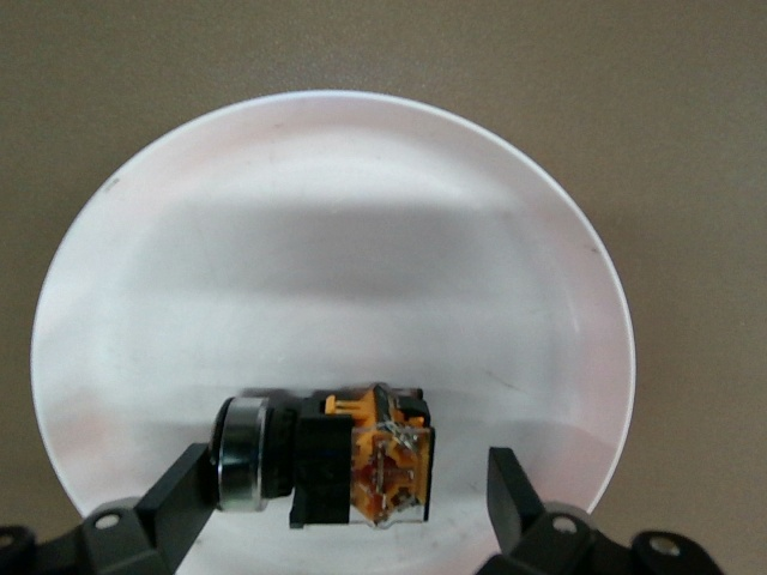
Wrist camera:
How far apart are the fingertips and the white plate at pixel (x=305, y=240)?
Around 7.8 cm, I'd say.
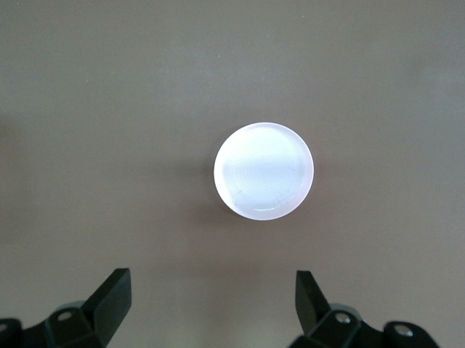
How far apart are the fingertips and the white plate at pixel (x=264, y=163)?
Around 38.7 cm, I'd say.
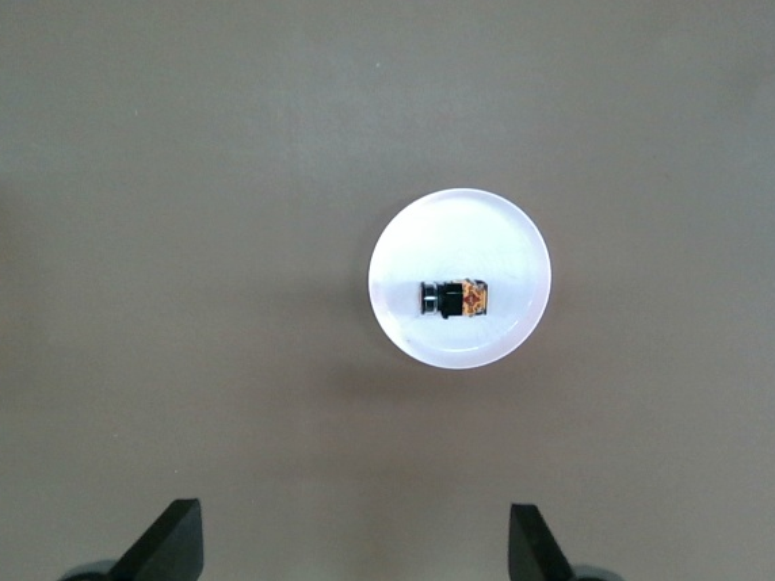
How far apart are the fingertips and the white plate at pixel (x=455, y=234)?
Around 41.2 cm, I'd say.
